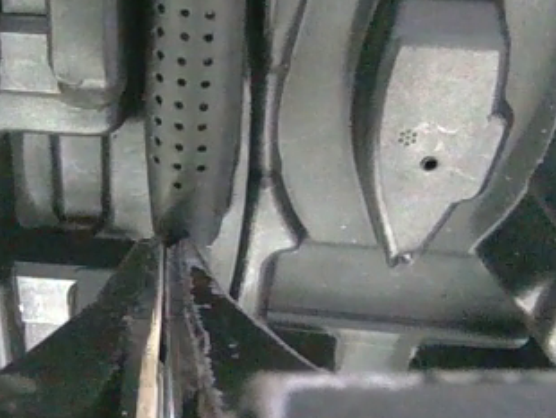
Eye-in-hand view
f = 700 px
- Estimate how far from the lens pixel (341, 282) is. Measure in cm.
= 16.7
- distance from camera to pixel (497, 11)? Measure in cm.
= 12.2
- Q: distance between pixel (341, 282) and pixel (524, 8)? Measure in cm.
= 7.1
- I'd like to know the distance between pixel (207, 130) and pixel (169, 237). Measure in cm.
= 2.4
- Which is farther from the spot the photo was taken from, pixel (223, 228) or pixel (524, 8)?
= pixel (223, 228)
